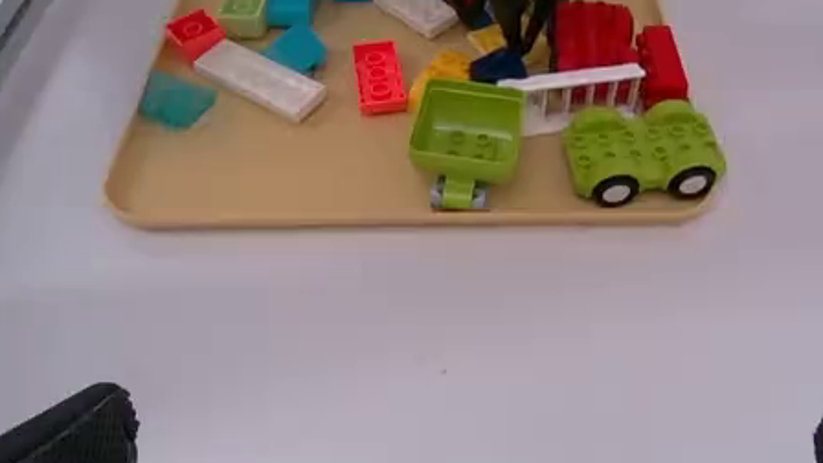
Q: sideways offset the wooden tray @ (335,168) vs gripper
[mm]
A: The lateral offset of the wooden tray from the gripper fingertips is 94mm to the left.
Q: Along the approach direction, how far must the gripper still advance to reach the wooden tray (mm)?
A: Along the tool axis, the wooden tray sits beyond the tool tip by 345mm.
